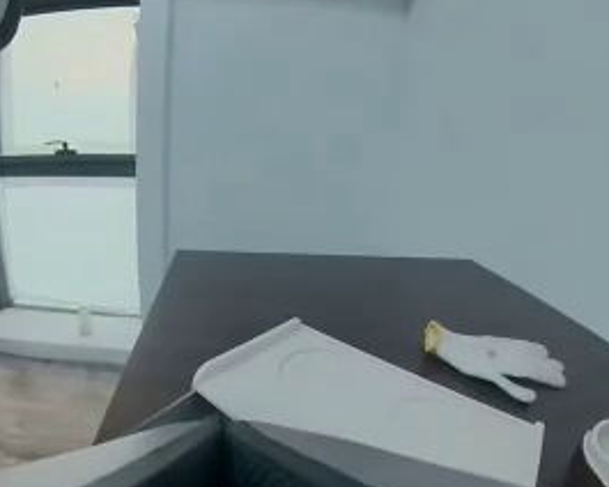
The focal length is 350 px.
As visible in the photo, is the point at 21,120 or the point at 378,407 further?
the point at 21,120

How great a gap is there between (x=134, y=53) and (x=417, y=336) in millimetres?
1757

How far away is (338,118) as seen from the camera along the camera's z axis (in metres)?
1.47

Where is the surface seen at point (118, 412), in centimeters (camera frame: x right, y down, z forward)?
(-19.6, 18.8, 32.0)

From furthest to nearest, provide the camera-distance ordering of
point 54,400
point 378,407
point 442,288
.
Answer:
point 54,400
point 442,288
point 378,407

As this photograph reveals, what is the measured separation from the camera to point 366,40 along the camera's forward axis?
55.15 inches

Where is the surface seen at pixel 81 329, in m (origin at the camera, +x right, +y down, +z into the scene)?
(-1.168, 0.470, 1.570)

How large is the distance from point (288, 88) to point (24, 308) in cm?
194.0

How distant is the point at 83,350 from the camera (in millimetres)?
1502

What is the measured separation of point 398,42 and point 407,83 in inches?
7.91

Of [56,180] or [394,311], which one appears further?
[56,180]

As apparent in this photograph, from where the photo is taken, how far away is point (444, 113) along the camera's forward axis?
3.949 feet

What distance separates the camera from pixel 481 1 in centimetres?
95.5

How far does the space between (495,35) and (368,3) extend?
66.0 centimetres

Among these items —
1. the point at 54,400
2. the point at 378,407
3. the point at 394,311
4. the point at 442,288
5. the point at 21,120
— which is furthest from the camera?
the point at 21,120

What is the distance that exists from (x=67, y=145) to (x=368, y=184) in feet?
5.06

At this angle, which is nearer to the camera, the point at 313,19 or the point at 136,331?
the point at 313,19

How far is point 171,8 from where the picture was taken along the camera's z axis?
3.894ft

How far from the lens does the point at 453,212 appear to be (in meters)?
1.17

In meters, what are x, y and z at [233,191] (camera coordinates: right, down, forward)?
(-0.300, -0.224, 1.464)

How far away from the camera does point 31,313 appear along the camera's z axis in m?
1.62

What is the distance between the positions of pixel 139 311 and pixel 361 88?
1.65 m

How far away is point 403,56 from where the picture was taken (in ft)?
4.73
